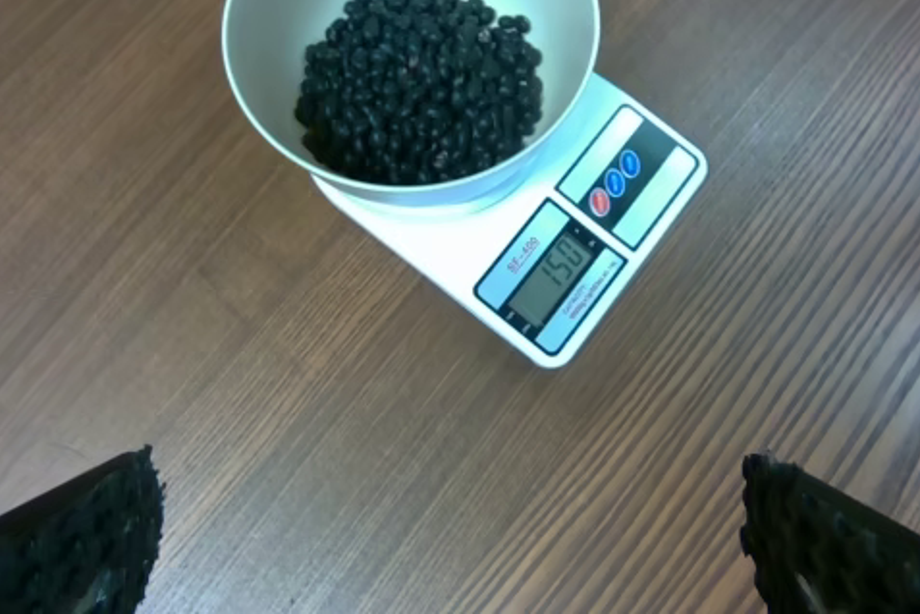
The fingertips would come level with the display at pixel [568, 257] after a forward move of 9 inches.
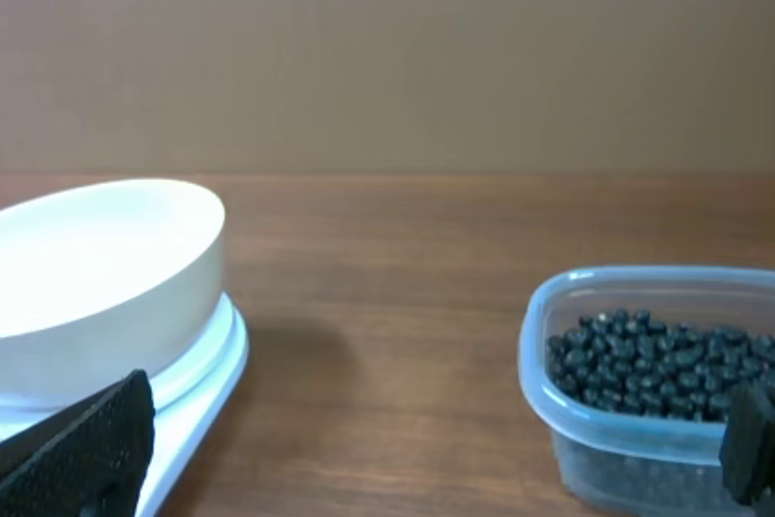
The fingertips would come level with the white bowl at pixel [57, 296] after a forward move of 10 inches.
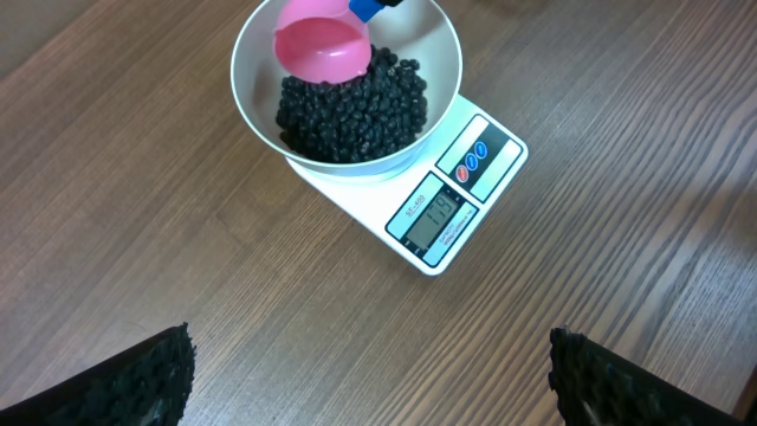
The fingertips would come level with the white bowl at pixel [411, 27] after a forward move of 11 inches.
